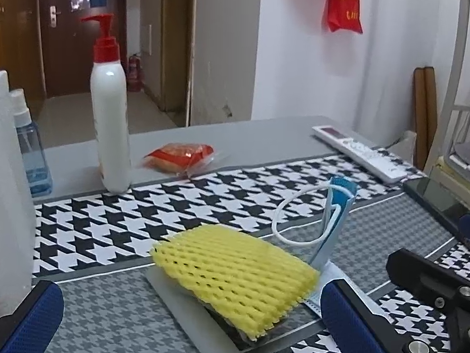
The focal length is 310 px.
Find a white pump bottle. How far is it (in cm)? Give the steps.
Location: (110, 121)
Opposite edges: (91, 105), (127, 101)
Span in pixels = sqrt((127 - 91)^2 + (105 - 101)^2) = 36 px
True span ≈ 3.8 cm
Distance = focal length * true span / span in pixels = 310 * 3.8 / 36 = 32.7 cm
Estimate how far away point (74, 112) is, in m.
2.915
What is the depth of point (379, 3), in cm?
131.0
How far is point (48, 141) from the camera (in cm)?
231.8
